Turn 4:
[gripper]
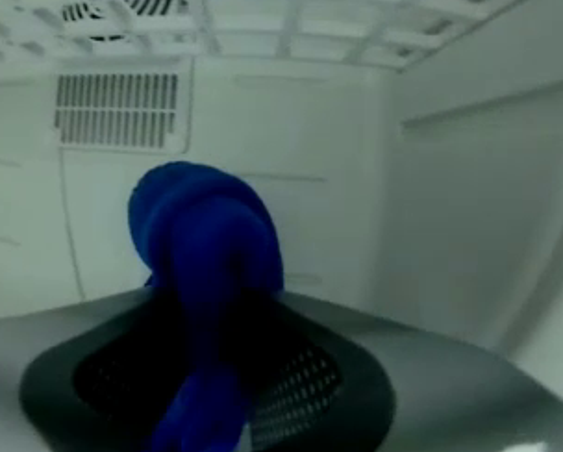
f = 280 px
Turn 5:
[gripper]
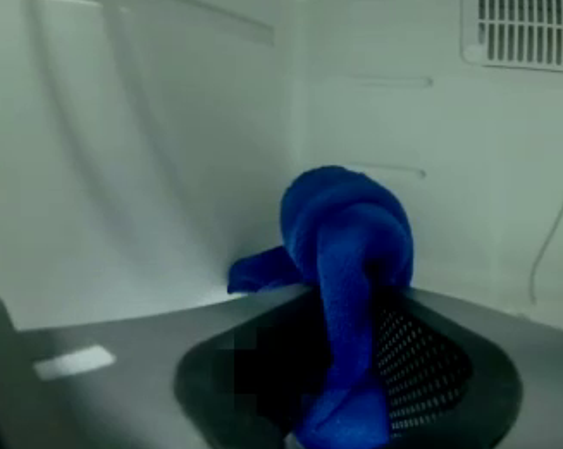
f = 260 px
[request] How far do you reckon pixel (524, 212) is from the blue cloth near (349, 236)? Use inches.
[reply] 4.9 in
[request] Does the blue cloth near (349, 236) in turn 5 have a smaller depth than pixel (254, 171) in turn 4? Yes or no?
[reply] yes
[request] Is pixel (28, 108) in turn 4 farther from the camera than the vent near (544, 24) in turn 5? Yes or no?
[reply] yes
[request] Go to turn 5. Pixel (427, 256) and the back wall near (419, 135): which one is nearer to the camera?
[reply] the back wall near (419, 135)
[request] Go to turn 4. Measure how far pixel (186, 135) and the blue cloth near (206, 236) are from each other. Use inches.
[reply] 3.4 in
